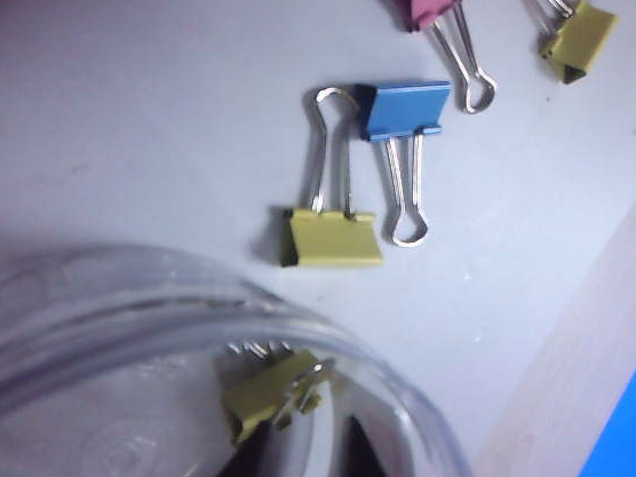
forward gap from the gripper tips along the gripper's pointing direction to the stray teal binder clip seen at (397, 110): 77 mm
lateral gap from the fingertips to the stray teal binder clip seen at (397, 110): right: 18 mm
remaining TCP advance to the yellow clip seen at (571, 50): 122 mm
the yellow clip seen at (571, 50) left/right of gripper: right
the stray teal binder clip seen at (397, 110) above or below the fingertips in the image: above
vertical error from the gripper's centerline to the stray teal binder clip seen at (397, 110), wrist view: up: 38 mm
